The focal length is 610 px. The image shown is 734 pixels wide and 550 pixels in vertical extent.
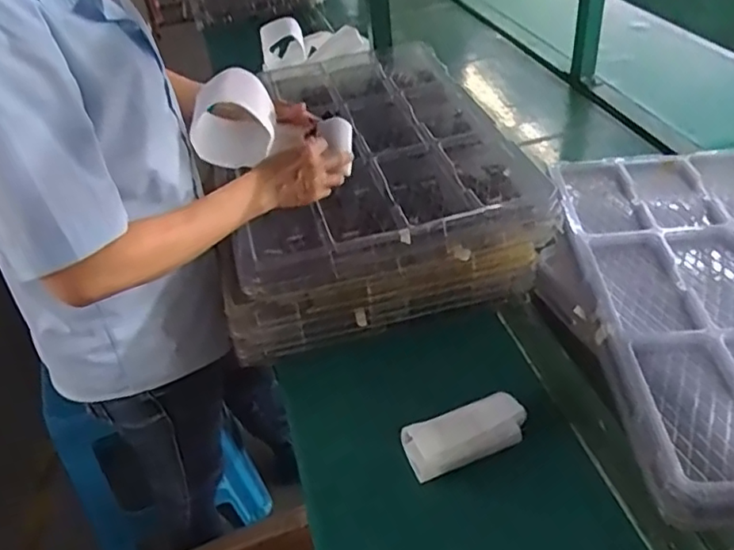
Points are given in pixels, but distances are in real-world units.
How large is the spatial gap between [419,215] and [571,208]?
22.9 cm

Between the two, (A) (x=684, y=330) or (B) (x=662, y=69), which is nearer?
(A) (x=684, y=330)

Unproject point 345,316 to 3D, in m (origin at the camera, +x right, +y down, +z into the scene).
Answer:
(-0.028, 0.053, 0.777)

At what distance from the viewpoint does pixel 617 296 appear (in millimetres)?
740

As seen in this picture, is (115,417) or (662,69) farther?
(662,69)

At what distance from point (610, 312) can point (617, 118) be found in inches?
25.97

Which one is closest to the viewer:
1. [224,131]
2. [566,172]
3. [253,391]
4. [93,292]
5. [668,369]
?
[93,292]

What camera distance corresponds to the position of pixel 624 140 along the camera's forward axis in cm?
116.1

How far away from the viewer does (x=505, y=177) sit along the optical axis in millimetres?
842

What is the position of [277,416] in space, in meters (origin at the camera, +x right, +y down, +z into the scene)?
(-0.186, 0.292, 1.259)

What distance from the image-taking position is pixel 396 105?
997 mm

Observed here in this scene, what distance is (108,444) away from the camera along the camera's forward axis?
1.21 metres

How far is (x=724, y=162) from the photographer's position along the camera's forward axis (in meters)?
0.92

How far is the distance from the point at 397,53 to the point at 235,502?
3.390 feet

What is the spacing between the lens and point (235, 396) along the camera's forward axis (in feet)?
3.66

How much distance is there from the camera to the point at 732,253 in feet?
2.55

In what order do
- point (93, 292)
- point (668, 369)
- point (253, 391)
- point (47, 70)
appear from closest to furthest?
point (47, 70)
point (93, 292)
point (668, 369)
point (253, 391)

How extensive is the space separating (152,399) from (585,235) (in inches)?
24.26

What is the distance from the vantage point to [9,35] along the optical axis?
1.578ft

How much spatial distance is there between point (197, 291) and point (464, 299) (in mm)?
348

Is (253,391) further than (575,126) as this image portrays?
No

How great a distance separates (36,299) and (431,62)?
78.6cm

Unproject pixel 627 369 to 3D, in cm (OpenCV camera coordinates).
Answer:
(27.3, 9.9, 63.9)
